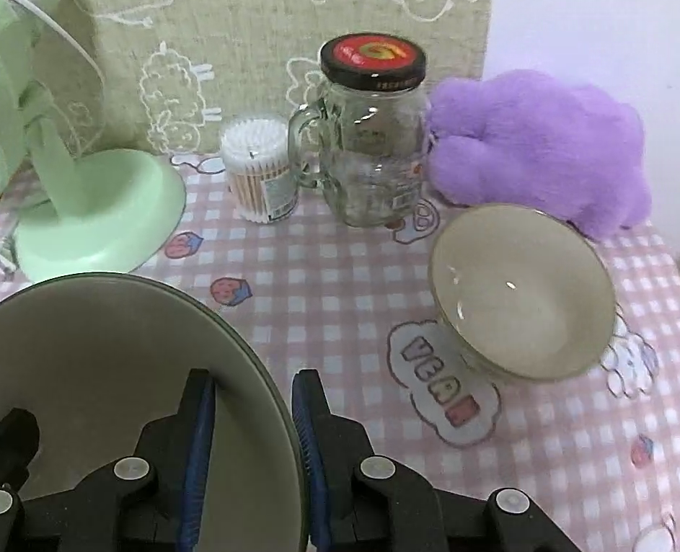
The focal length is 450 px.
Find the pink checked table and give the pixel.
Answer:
(580, 463)

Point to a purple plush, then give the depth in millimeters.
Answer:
[534,145], 324 millimeters

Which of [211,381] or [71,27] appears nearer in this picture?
[211,381]

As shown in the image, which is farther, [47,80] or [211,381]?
[47,80]

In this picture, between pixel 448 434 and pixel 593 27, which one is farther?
pixel 593 27

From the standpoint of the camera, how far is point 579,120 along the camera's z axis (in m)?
0.312

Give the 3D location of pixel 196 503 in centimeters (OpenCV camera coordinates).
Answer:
(-2.5, 4.3, 7.2)

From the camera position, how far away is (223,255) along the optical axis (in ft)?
1.131

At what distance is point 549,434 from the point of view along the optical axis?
0.861 feet

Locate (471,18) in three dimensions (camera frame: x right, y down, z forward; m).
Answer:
(0.121, -0.213, 0.321)

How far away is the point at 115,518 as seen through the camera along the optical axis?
5.8 cm

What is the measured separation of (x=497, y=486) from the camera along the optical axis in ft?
0.798

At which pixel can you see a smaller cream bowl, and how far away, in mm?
(521, 296), 291 mm

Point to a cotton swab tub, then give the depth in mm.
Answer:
(259, 171), 322 mm

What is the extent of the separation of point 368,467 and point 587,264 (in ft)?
0.805

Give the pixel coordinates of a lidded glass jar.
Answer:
[371,139]

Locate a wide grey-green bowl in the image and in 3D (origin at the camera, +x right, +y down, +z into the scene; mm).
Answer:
(82, 355), at (-83, 27, 127)

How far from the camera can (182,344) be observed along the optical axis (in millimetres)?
117

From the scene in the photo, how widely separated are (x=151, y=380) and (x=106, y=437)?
0.120 ft

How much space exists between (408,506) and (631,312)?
1.129 ft

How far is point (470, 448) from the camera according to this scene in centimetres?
25.8

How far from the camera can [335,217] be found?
0.366m

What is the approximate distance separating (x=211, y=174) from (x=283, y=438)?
0.355m
